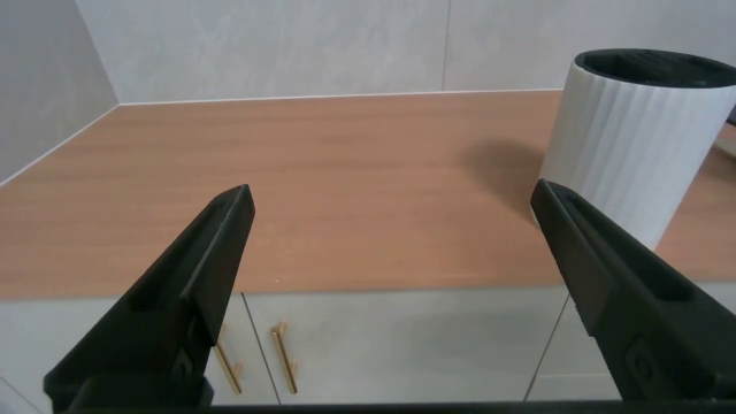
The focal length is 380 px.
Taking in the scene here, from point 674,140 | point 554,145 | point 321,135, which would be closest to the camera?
point 674,140

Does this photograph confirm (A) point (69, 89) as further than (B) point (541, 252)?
Yes

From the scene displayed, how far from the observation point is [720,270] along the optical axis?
433 millimetres

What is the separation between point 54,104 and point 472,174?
809mm

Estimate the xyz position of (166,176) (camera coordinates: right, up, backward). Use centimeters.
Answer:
(-33.7, 5.9, -61.9)

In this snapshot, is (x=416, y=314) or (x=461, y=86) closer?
(x=416, y=314)

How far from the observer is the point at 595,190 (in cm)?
40.4

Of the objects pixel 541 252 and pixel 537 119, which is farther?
pixel 537 119

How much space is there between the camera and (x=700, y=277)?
1.402 feet

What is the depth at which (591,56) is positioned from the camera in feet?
1.387

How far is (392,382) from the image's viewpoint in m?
0.586

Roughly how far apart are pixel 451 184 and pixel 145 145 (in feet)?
1.916

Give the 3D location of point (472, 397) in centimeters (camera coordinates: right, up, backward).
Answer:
(16.8, -29.9, -59.6)

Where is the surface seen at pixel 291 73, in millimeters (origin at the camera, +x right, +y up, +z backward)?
(-179, 327, -875)

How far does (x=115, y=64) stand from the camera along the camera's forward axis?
845mm

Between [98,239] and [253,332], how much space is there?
9.63 inches

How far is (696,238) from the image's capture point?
47.4 centimetres

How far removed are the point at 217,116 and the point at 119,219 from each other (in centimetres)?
37.3

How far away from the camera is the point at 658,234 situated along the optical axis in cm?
43.0

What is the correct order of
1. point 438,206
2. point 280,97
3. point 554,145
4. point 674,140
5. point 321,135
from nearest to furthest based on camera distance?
point 674,140
point 554,145
point 438,206
point 321,135
point 280,97

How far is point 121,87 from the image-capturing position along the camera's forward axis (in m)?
0.877

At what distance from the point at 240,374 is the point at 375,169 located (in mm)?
379

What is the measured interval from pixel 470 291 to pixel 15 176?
771mm
